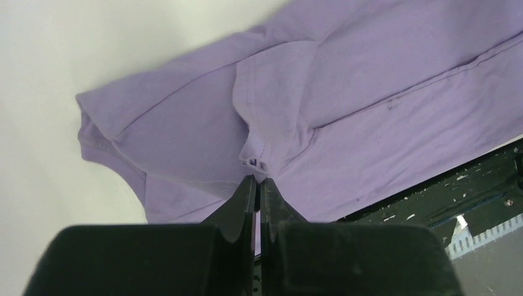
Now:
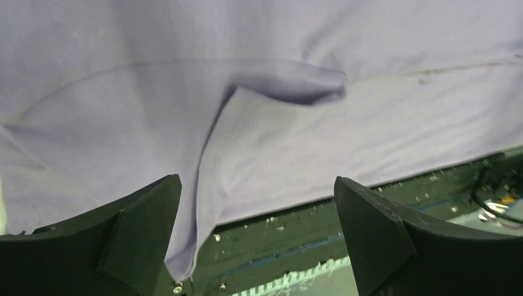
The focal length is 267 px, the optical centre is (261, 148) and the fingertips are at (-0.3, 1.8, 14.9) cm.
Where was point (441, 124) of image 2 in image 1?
[431, 131]
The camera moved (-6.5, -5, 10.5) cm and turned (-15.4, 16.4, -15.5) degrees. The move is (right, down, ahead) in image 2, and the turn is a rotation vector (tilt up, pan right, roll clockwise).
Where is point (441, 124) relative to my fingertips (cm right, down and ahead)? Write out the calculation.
In image 1: (431, 131)
Lens distortion: small
Without the rotation = (431, 131) rotated by (15.4, -16.4, 15.5) degrees = (349, 96)
Disparity in x = 349 − 441 = -92 px
Pixels from centre = 349 − 261 = 88 px
Depth = (focal length × move right − pixels from centre × move ahead) ÷ disparity = (267 × (-6.5) − 88 × 10.5) ÷ (-92) = (-1735.5 − 924) ÷ (-92) = -2659.5 ÷ (-92) = 28.9 cm
Right of the camera ≈ 19.7 cm
Down from the camera ≈ -2.6 cm
From the fingertips = (right, down, depth) − fingertips = (19.7, -2.6, 28.9) − (-0.3, 1.8, 14.9) = (20.0, -4.4, 14.0) cm
Is that point where the fingertips would close? no
